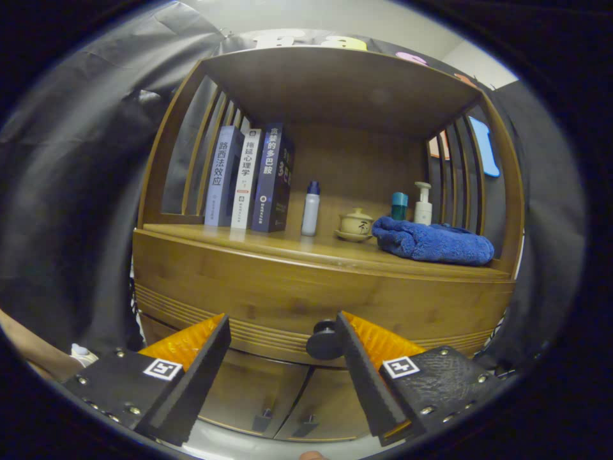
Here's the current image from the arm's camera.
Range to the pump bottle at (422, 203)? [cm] Roughly 45.5 centimeters.
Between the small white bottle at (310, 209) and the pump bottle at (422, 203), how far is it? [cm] About 27.8 centimeters apart.
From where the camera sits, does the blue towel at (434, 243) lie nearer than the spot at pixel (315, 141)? Yes.
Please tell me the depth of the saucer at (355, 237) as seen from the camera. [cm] Approximately 44.0 centimeters.
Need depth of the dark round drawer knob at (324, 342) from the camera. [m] It's about 0.154 meters away.
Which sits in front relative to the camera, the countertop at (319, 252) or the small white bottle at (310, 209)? Going with the countertop.
